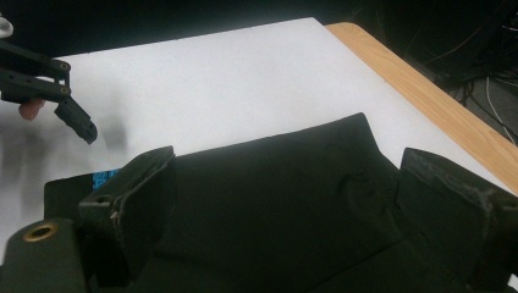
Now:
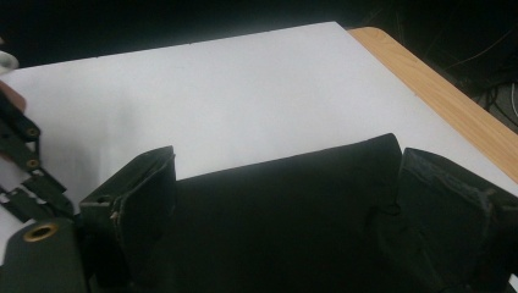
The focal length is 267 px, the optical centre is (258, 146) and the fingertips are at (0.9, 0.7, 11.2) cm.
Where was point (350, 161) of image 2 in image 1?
[324, 138]
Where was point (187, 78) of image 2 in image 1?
[175, 71]
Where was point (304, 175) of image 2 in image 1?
[284, 151]
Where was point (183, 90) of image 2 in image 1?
[172, 82]
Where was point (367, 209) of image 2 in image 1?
[340, 178]
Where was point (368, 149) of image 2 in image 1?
[341, 127]
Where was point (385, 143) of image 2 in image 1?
[356, 121]
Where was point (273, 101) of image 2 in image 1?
[254, 89]
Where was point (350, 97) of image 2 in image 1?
[325, 83]
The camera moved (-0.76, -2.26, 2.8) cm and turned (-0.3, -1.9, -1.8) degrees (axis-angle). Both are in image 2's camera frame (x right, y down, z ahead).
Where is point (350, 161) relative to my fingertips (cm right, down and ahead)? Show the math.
Match in image 1: (324, 138)
Lens distortion: small
Without the rotation = (324, 138) rotated by (0.3, 1.9, 1.8) degrees = (334, 139)
Parallax in y = 139 − 161 = -22 px
Pixels from centre = 139 − 146 = -7 px
Depth = (focal length × move down − pixels from centre × move ahead) / parallax = (267 × (-2.26) − (-7) × 2.8) / (-22) = (-603.42 − (-19.6)) / (-22) = -583.82 / (-22) = 26.5 cm
Right of the camera = (x − centre x) × depth / focal length = (350 − 258) × 26.5 / 267 = 9.1 cm
Down from the camera = (y − centre y) × depth / focal length = (161 − 146) × 26.5 / 267 = 1.5 cm
From the fingertips = (right, down, depth) − fingertips = (9.1, 1.5, 26.5) − (0.9, 0.7, 11.2) = (8.2, 0.8, 15.3) cm
Between the fingers? no
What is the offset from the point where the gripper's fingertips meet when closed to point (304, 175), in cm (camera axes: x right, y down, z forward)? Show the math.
Match in image 1: (284, 151)
Lens distortion: small
Without the rotation = (284, 151) rotated by (0.3, 1.9, 1.8) degrees = (293, 151)
Parallax in y = 151 − 175 = -24 px
Pixels from centre = 151 − 146 = 5 px
Depth = (focal length × move down − pixels from centre × move ahead) / parallax = (267 × (-2.26) − 5 × 2.8) / (-24) = (-603.42 − 14) / (-24) = -617.42 / (-24) = 25.7 cm
Right of the camera = (x − centre x) × depth / focal length = (304 − 258) × 25.7 / 267 = 4.4 cm
Down from the camera = (y − centre y) × depth / focal length = (175 − 146) × 25.7 / 267 = 2.8 cm
From the fingertips = (right, down, depth) − fingertips = (4.4, 2.8, 25.7) − (0.9, 0.7, 11.2) = (3.5, 2.1, 14.5) cm
Between the fingers? no
